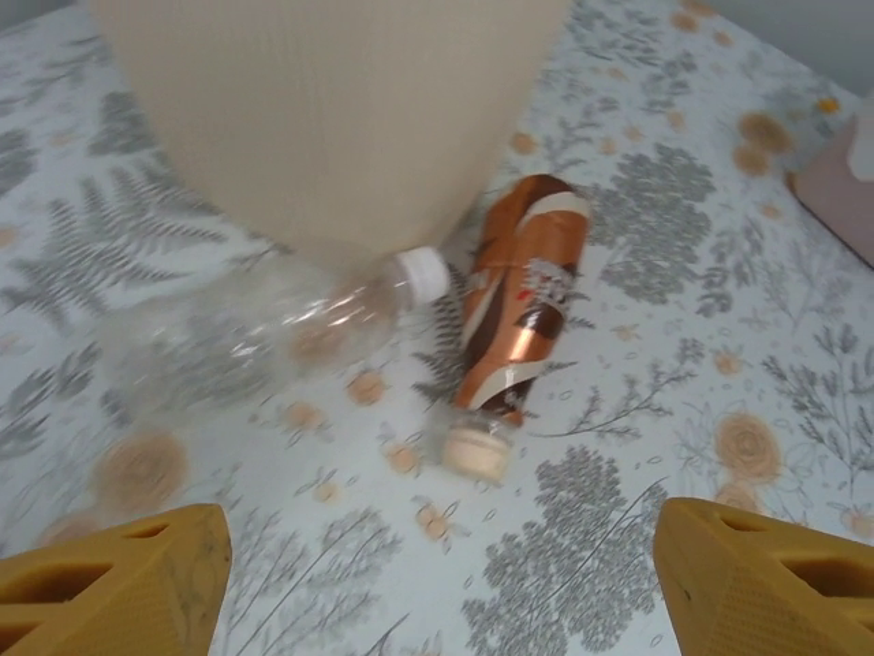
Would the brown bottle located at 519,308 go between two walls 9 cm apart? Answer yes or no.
yes
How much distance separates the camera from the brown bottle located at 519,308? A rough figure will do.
27 cm
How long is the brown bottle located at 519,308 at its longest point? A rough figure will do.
16 cm
